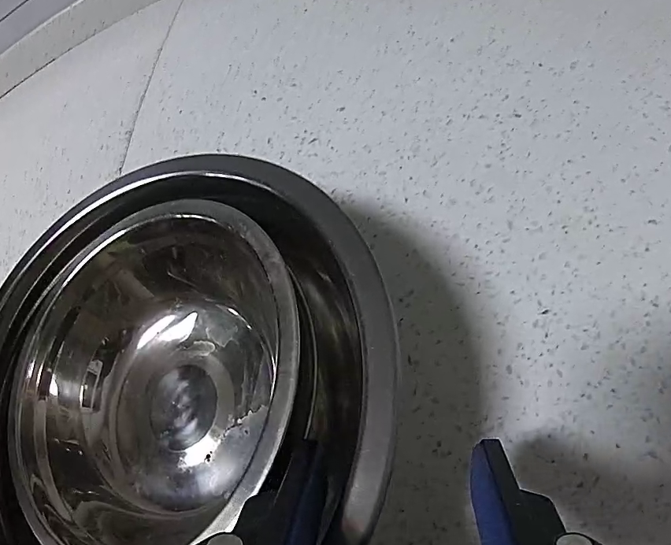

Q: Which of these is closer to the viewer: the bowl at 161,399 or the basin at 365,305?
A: The basin.
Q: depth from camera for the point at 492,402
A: 14.2 cm.
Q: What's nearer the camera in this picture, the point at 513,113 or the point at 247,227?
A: The point at 247,227.
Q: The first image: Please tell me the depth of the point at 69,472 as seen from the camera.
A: 14.1 cm.
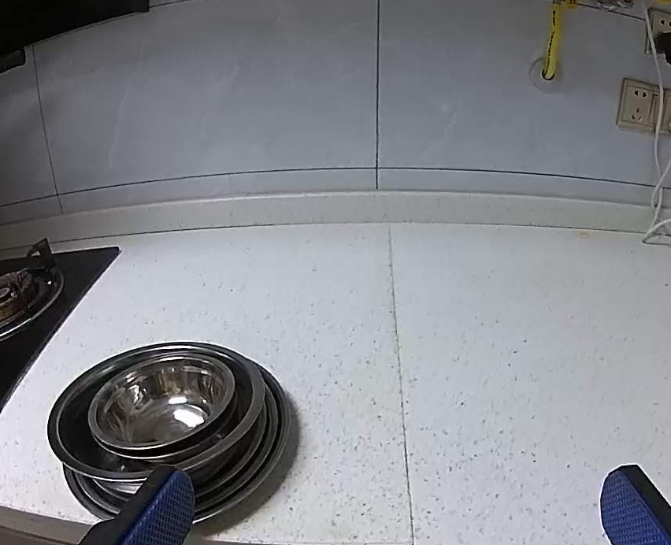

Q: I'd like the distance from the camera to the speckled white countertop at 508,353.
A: 46.0 cm.
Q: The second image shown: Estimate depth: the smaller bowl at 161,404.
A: 39.6 cm.
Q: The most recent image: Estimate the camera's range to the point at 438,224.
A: 74.2 cm.
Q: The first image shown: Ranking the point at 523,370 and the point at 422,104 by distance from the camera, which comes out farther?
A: The point at 422,104.
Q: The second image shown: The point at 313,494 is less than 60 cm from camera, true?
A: Yes.
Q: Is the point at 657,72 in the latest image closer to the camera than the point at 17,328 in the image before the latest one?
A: No.
